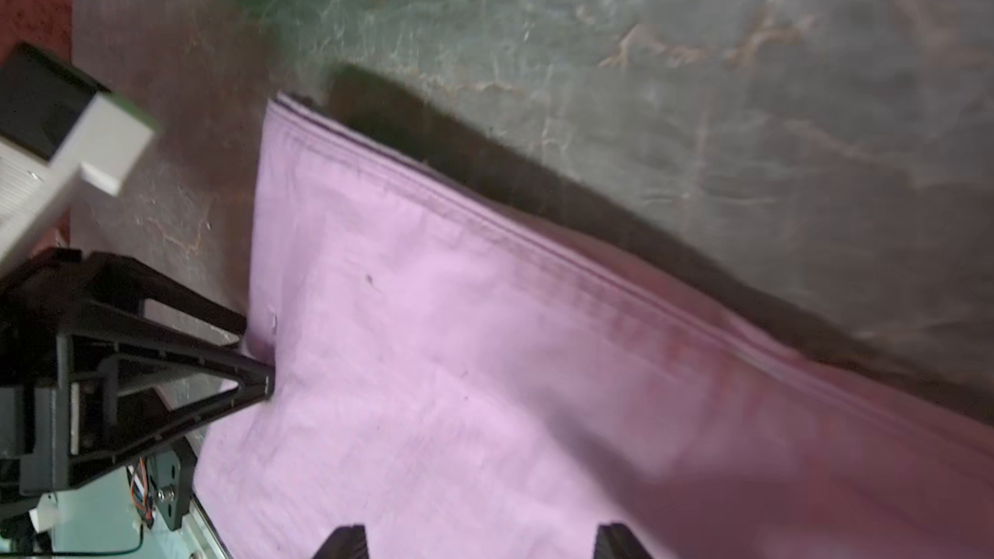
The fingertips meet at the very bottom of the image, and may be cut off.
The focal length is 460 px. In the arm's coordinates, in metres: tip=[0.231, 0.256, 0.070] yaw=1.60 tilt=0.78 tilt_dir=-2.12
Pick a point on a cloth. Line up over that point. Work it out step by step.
Cloth: at (535, 353)
Spot straight below the gripper: (563, 490)
Gap right in the image: about -0.010 m
Gap up in the image: about 0.033 m
Image right, in the arm's axes = (cos(yaw), sin(yaw)) = (cos(1.60), sin(1.60)) = (-0.029, 1.000)
Image up, in the arm's axes = (-sin(yaw), cos(yaw)) = (-1.000, -0.029)
Move = gap right * image right + gap up * image up = -0.010 * (-0.029, 1.000) + 0.033 * (-1.000, -0.029) = (-0.033, -0.011) m
New position = tip + move = (0.231, 0.256) + (-0.033, -0.011) = (0.198, 0.245) m
Distance to move = sqrt((-0.033)^2 + (-0.011)^2) = 0.035 m
Lined up before the move (within 0.02 m)? 0.035 >= 0.02, so no
